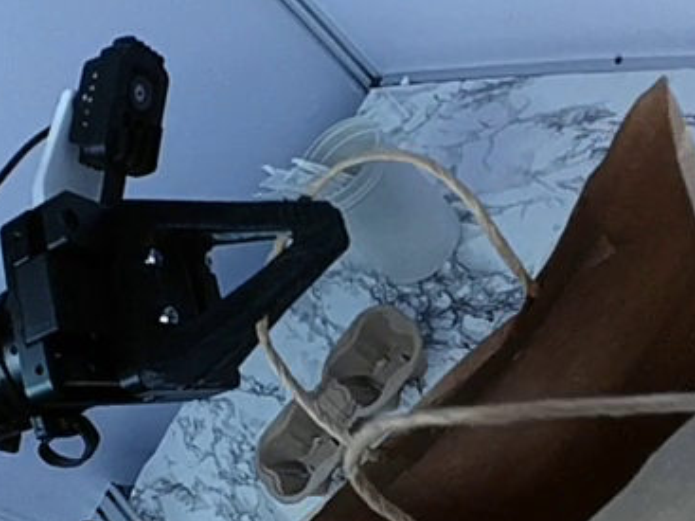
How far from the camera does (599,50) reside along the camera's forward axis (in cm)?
70.7

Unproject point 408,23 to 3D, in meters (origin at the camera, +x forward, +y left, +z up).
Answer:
(0.871, -0.085, 0.330)

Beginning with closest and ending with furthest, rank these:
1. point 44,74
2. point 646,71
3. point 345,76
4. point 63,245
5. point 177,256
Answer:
point 63,245, point 177,256, point 646,71, point 44,74, point 345,76

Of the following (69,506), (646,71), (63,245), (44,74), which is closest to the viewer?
(63,245)

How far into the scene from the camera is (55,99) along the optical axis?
740mm

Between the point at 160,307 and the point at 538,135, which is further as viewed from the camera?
the point at 538,135

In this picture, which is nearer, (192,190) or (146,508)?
(146,508)

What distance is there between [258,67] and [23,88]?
1.135ft

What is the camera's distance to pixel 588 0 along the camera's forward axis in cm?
65.1

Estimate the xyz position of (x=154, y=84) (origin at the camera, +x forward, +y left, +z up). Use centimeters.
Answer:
(26.0, 8.1, 7.4)

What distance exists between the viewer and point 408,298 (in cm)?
69.3

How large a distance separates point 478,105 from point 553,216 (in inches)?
9.31

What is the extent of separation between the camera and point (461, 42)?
2.781ft

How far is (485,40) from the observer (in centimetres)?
81.9

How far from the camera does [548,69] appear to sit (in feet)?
2.485

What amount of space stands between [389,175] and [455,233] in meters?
0.115

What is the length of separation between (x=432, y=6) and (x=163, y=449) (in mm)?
686

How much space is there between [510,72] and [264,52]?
14.20 inches

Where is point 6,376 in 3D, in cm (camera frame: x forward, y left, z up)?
(22.1, 12.9, -4.4)

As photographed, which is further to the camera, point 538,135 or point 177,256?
point 538,135

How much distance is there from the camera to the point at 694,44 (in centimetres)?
61.1

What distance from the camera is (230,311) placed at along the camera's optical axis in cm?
21.0

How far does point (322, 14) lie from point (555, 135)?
44.8 cm
